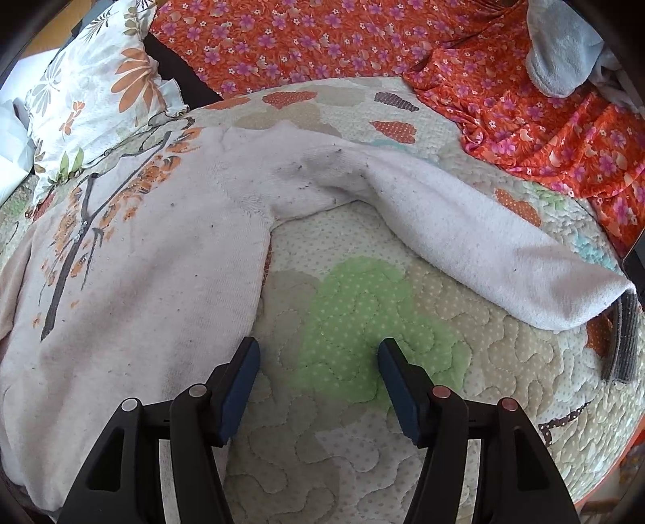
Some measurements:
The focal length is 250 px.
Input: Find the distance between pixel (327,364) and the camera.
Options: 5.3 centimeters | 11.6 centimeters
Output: 11.6 centimeters
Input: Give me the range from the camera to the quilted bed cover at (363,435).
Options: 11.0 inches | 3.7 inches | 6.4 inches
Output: 3.7 inches
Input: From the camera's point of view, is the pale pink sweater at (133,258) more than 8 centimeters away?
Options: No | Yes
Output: Yes
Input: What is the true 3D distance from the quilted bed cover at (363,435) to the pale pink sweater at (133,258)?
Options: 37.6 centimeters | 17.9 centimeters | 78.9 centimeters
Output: 17.9 centimeters
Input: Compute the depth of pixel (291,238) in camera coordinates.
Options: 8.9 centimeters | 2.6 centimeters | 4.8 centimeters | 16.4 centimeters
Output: 16.4 centimeters
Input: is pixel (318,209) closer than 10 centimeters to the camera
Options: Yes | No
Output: No
